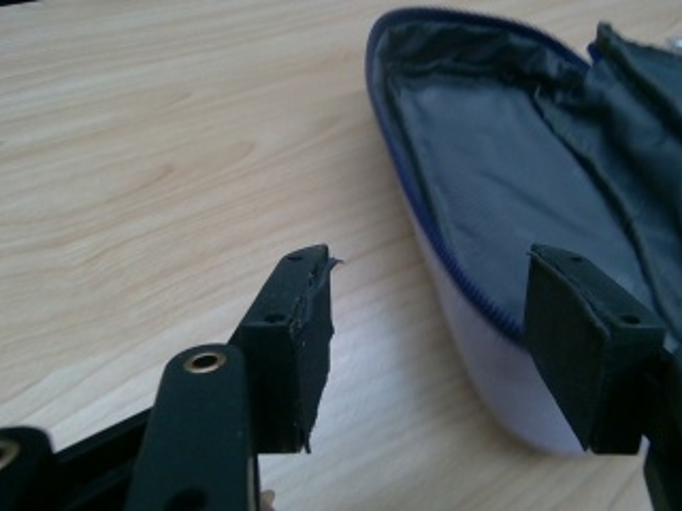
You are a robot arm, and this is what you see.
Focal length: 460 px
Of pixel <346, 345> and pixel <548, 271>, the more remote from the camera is pixel <346, 345>.
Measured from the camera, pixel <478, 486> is 13.9 cm away.
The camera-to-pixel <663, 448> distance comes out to 6.3 cm.
